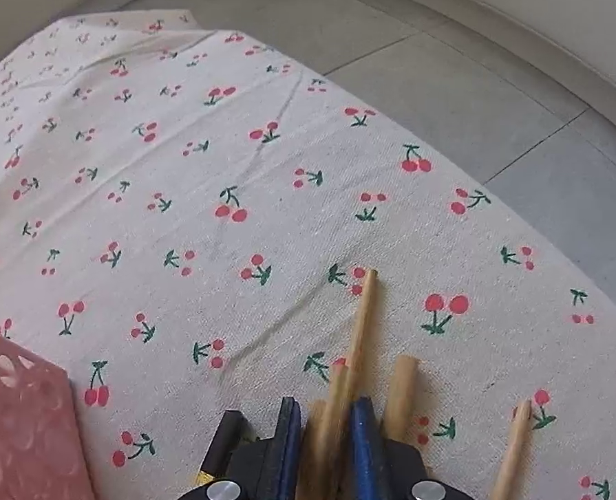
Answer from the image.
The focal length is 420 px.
(1) Which is further off, point (256, 80) or point (343, 280)?
Solution: point (256, 80)
(2) Which is further off, point (354, 344) or point (303, 105)?
Solution: point (303, 105)
(3) Which is further off, point (144, 447) or point (66, 316)?
Solution: point (66, 316)
(4) What's the depth of point (466, 186) in this frame?
Solution: 158 millimeters
(5) Measure point (343, 280) to point (303, 105), straight line.
Solution: 94 millimeters
(6) Estimate the real-world distance between point (354, 344) and point (466, 186).
Solution: 78 millimeters
